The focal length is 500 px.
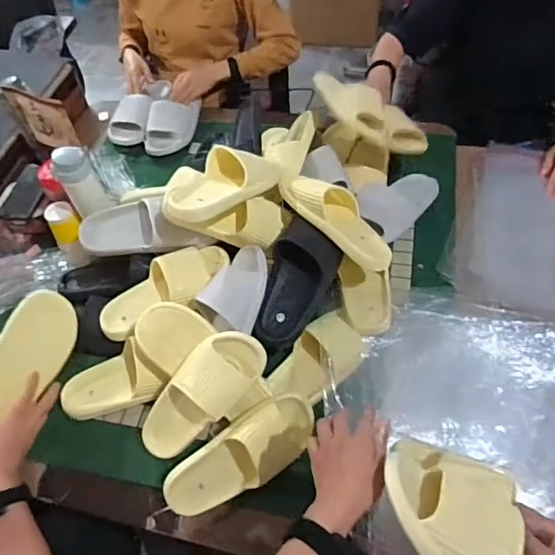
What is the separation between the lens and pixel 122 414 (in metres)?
0.818

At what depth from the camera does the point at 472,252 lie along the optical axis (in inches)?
35.05

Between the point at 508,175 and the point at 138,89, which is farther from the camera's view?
the point at 138,89

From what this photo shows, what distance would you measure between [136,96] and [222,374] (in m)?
0.758

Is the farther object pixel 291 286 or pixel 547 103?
pixel 547 103

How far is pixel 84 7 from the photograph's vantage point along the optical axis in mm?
2397

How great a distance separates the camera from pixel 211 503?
0.718 m

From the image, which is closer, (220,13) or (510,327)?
(510,327)

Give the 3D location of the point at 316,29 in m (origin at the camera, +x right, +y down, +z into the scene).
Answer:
(0.158, -1.013, 2.020)

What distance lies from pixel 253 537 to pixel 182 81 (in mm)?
971

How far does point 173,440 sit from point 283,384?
18.8cm

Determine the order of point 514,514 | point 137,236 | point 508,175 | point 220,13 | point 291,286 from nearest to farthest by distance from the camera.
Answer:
point 514,514 → point 291,286 → point 137,236 → point 508,175 → point 220,13

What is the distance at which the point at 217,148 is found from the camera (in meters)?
0.864

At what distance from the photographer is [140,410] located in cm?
81.9

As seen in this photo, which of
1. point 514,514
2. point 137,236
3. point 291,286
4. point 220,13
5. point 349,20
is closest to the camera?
point 514,514

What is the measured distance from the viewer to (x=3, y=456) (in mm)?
723

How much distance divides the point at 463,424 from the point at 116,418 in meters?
0.550

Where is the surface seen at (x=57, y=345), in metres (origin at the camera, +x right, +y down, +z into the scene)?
(-0.353, 0.109, 0.793)

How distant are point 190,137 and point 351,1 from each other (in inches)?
46.87

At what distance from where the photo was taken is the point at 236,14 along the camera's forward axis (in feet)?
3.892

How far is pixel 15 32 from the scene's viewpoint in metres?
1.486

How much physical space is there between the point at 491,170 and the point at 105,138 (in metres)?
0.879

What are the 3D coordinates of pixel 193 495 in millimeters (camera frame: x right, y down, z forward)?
(-121, 314, 716)
